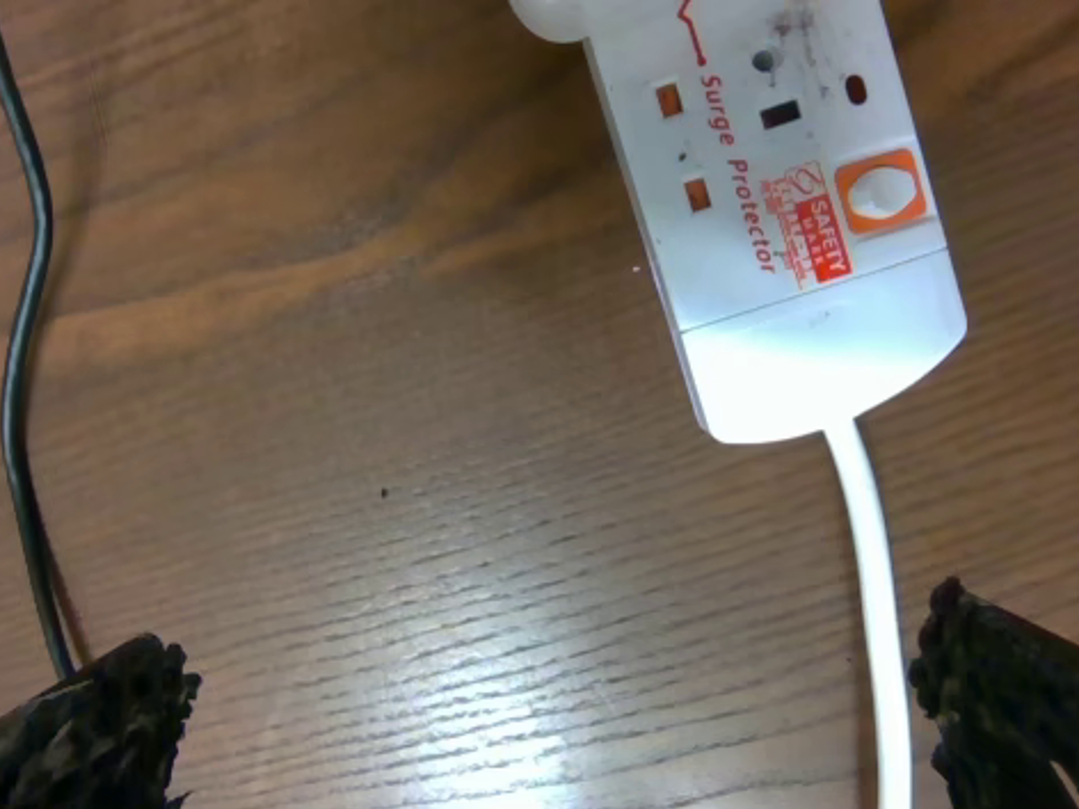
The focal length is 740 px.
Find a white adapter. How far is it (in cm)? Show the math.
Location: (753, 101)
Endpoints: (699, 415), (959, 298)
Span in pixels = √((959 − 699)² + (415 − 298)²) = 285 px
Actual span ≈ 6.5 cm
Distance = focal length × actual span / span in pixels = 740 × 6.5 / 285 = 16.9 cm
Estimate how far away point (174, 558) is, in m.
0.219
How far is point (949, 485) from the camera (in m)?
0.194
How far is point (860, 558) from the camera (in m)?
0.185
